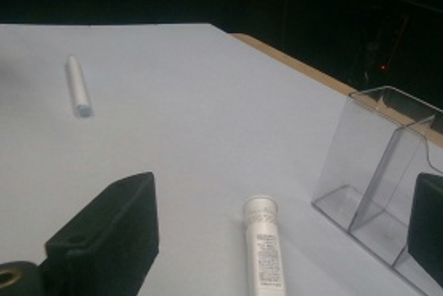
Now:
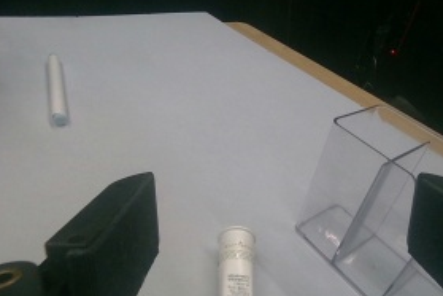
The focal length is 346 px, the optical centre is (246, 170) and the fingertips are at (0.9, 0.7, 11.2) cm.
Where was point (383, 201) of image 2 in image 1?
[390, 180]
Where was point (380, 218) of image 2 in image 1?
[388, 196]
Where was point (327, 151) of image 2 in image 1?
[338, 136]
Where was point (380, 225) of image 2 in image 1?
[388, 201]
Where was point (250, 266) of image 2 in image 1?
[275, 228]
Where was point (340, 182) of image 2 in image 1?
[350, 164]
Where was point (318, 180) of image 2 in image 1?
[329, 163]
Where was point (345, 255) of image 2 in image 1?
[359, 226]
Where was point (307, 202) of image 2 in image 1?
[320, 183]
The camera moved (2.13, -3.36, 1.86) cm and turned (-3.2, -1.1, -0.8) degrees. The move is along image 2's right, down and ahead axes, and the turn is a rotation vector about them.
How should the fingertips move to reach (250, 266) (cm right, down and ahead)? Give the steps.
In image 1: (275, 228)
Lens distortion: small
With the camera's turn undone = (275, 228) rotated by (3.2, 1.1, 0.8) degrees = (281, 209)
Parallax in y = 209 - 266 = -57 px
Pixels from centre = 209 - 170 = 39 px
Depth = (focal length × move down - pixels from centre × move ahead) / parallax = (346 × (-3.36) - 39 × 1.86) / (-57) = (-1162.56 - 72.54) / (-57) = -1235.1 / (-57) = 21.7 cm
Right of the camera = (x - centre x) × depth / focal length = (250 - 246) × 21.7 / 346 = 0.3 cm
Down from the camera = (y - centre y) × depth / focal length = (266 - 170) × 21.7 / 346 = 6.0 cm
Offset = (right, down, depth) - fingertips = (0.3, 6.0, 21.7) - (0.9, 0.7, 11.2) = (-0.6, 5.3, 10.5) cm
Is that point where the fingertips would close? no
